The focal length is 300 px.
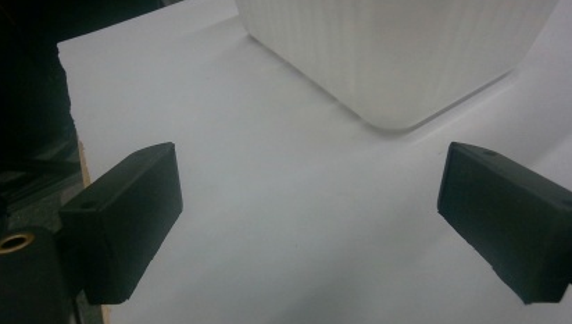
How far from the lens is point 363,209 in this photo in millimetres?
155

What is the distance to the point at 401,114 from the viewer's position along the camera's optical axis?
0.17 meters

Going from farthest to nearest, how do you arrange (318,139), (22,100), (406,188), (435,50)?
(22,100) → (318,139) → (406,188) → (435,50)

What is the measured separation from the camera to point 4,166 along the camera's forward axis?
1.09 m

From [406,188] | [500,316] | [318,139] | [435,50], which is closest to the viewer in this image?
[500,316]

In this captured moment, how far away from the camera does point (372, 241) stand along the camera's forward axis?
0.14m

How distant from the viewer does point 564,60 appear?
221 mm

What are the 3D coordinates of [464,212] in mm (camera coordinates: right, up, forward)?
(51, -14, 85)

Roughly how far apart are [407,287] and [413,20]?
11.3cm

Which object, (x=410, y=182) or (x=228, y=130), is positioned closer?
(x=410, y=182)

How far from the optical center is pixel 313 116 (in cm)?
21.3

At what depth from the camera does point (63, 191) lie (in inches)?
45.66

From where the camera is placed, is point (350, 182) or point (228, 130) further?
point (228, 130)

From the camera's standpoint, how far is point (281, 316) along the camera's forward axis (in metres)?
0.12

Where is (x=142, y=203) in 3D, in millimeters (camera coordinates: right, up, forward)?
(-36, -10, 75)

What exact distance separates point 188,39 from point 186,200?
0.755ft

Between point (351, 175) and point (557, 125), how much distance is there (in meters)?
0.13

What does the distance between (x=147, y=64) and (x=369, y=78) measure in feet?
0.78

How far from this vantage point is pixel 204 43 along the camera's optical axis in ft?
1.05

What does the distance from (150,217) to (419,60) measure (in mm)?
132

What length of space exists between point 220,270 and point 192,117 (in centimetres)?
12.9

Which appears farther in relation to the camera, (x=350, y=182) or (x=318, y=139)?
(x=318, y=139)

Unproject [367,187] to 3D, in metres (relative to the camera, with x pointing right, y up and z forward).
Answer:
(0.045, -0.014, 0.165)
